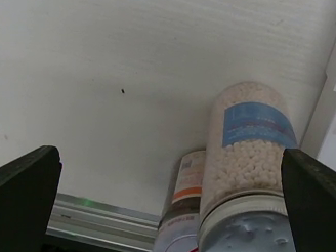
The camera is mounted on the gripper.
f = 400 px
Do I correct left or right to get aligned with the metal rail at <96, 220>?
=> left
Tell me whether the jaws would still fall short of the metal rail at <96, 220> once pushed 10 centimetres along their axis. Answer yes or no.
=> No
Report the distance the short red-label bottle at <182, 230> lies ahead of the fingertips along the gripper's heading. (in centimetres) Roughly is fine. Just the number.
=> 2
